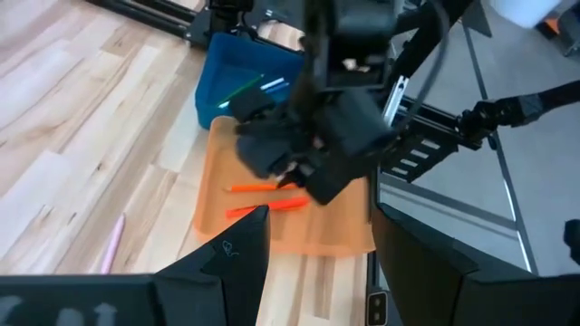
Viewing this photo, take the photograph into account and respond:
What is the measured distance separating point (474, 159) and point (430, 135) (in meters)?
1.630

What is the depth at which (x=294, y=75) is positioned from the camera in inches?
23.98

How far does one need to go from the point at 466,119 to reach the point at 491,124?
64 millimetres

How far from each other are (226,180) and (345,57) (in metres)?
0.280

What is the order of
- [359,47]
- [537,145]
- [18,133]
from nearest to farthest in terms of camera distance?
1. [359,47]
2. [18,133]
3. [537,145]

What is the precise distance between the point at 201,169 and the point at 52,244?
204 millimetres

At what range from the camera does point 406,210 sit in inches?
62.93

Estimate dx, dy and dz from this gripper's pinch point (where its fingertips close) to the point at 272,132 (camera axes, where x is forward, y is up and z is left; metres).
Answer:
(0.218, 0.056, 0.033)

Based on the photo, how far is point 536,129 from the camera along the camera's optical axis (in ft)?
8.239

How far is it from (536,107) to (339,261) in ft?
1.599

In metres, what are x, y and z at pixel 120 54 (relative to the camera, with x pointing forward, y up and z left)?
(0.525, 0.201, 0.312)

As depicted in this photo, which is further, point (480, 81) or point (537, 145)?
point (480, 81)

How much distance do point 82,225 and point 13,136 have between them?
0.546 ft

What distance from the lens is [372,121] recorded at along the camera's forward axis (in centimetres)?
25.0

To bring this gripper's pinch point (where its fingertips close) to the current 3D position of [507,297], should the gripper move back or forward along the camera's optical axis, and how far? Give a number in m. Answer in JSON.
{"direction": "back", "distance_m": 0.063}

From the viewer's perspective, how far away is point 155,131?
46.8cm

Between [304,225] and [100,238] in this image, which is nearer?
[100,238]

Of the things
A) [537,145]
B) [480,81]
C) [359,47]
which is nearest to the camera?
[359,47]

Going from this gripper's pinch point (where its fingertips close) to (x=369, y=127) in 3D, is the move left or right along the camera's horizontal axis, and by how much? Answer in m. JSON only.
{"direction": "right", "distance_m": 0.055}

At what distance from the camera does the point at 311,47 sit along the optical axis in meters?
0.256

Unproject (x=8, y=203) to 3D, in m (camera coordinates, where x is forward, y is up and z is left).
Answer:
(0.354, -0.046, 0.347)

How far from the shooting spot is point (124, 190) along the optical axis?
40.6 cm

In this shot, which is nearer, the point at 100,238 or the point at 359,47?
the point at 359,47

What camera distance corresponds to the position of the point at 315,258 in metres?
0.440

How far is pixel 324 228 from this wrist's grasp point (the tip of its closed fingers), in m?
0.374

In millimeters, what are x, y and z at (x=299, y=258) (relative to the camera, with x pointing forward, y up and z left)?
(432, -137, -10)

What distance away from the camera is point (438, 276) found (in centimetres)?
6.5
